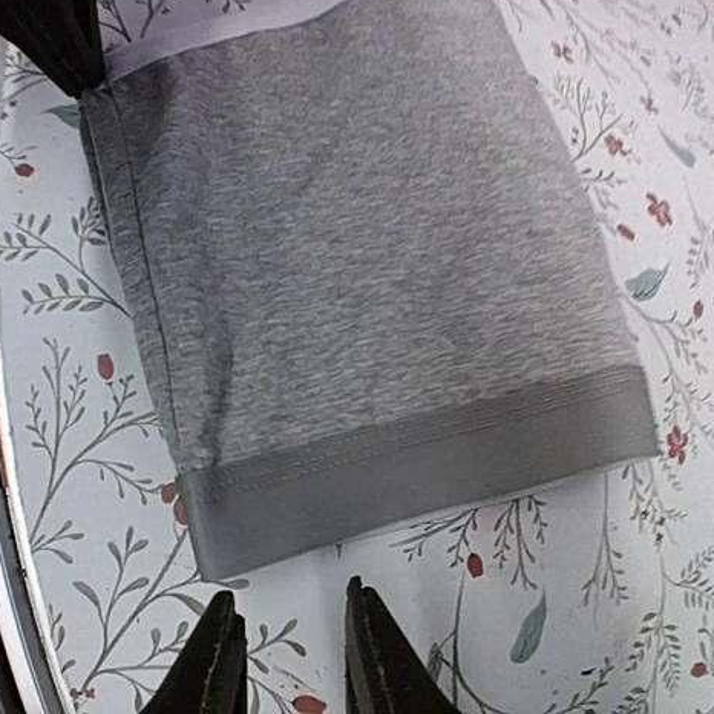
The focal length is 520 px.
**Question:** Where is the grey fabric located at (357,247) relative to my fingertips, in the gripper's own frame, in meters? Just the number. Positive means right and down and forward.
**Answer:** (+0.022, -0.043, +0.105)

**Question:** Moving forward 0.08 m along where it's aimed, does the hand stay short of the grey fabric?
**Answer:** Yes.

